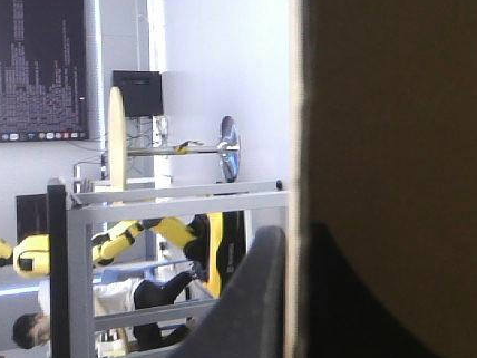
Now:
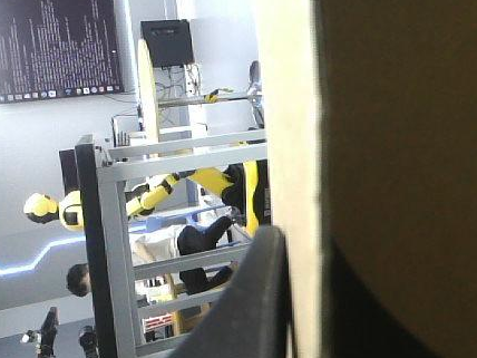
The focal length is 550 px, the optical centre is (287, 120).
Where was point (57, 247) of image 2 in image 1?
[3, 296]
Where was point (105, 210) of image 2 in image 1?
[71, 253]
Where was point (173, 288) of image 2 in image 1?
[126, 344]
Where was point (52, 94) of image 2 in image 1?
[14, 137]
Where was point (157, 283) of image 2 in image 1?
[110, 339]
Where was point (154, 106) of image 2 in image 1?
[122, 154]
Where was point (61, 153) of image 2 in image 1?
[18, 198]
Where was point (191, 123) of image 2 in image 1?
[155, 174]
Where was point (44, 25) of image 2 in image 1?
[12, 67]
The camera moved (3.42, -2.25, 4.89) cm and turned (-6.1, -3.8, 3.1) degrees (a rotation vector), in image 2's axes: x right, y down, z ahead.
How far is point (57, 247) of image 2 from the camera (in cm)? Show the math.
Match in image 1: (3, 296)
Lens distortion: small
Without the rotation = (3, 296) rotated by (6.1, 3.8, -3.1) degrees = (63, 242)
Parallax in x = 63 - 57 = 6 px, too small to triangulate
Depth: about 561.6 cm
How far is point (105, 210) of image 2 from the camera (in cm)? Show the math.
Match in image 1: (71, 253)
Lens distortion: small
Without the rotation = (71, 253) rotated by (6.1, 3.8, -3.1) degrees = (122, 200)
Parallax in x = 122 - 105 = 17 px
Pixels from centre = 122 - 287 = -165 px
Depth = (focal length * move right - pixels from centre * move ahead) / parallax = (550 * 3.42 - (-165) * 4.89) / 17 = (1881 - (-806.85)) / 17 = 2687.85 / 17 = 158.1 cm
